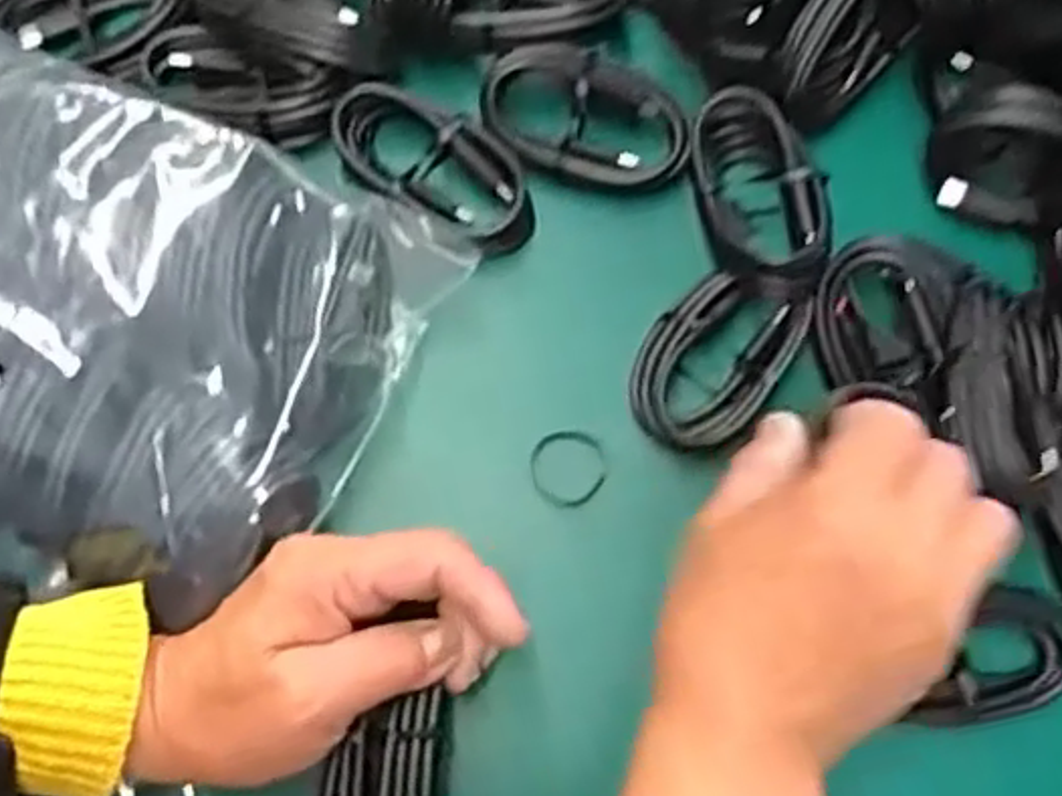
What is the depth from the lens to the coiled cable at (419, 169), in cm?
40.2
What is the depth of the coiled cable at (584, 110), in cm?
40.1
